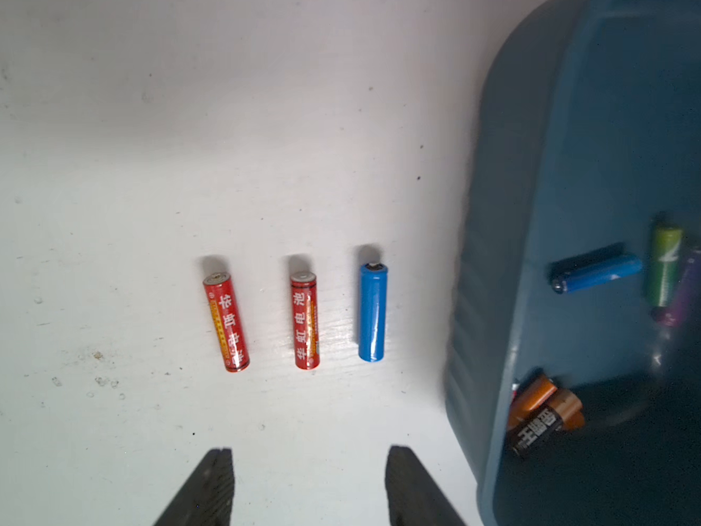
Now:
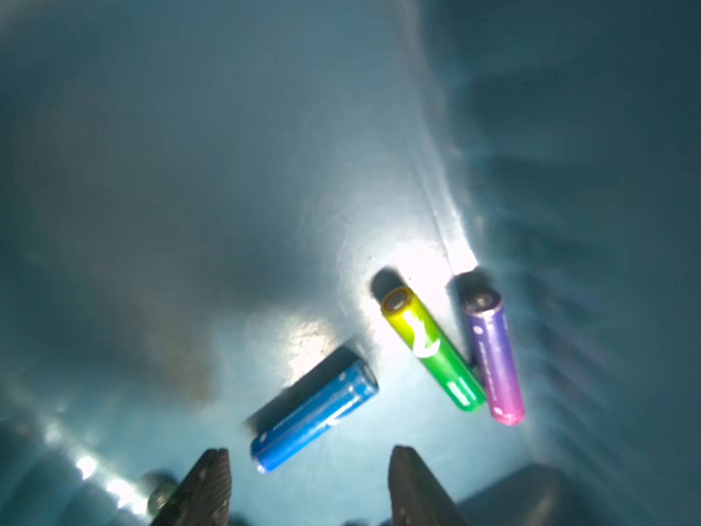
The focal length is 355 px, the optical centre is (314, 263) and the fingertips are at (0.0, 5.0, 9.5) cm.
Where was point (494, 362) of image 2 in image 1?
[688, 283]
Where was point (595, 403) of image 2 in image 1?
out of view
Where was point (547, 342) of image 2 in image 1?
out of view
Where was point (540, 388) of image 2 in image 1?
[694, 316]
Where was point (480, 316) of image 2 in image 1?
[697, 253]
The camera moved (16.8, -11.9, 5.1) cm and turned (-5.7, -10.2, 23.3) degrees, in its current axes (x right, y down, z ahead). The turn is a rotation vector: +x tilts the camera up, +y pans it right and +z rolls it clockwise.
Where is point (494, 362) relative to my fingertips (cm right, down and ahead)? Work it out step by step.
Same point in image 1: (688, 283)
Lens distortion: small
Corrected for the turn = (688, 283) rotated by (5.7, 10.2, -23.3) degrees = (826, 43)
Parallax in x = 826 - 494 = 332 px
Pixels from centre = 826 - 314 = 512 px
Depth = (focal length * move right - pixels from centre * move ahead) / parallax = (355 * 16.8 - 512 * 5.1) / 332 = (5964 - 2611.2) / 332 = 3352.8 / 332 = 10.1 cm
Right of the camera ≈ 5.1 cm
Down from the camera ≈ 2.6 cm
From the fingertips = (right, down, depth) - fingertips = (5.1, 2.6, 10.1) - (0.0, 5.0, 9.5) = (5.1, -2.4, 0.6) cm
Between the fingers? no
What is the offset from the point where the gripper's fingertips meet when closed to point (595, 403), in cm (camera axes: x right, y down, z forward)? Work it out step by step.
Same point in image 1: out of view, so can't triangulate
Depth ≈ 9.4 cm
Right of the camera ≈ 7.5 cm
Down from the camera ≈ 3.5 cm
From the fingertips = (right, down, depth) - fingertips = (7.5, 3.5, 9.4) - (0.0, 5.0, 9.5) = (7.5, -1.5, -0.1) cm
Between the fingers? no
